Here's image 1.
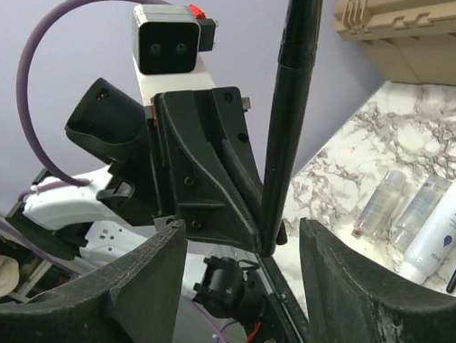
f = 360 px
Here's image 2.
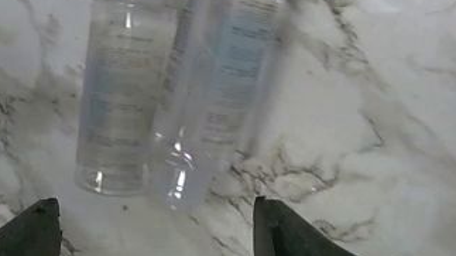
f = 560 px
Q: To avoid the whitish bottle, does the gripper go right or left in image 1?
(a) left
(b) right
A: (a) left
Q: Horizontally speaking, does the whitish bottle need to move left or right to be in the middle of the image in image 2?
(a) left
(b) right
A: (b) right
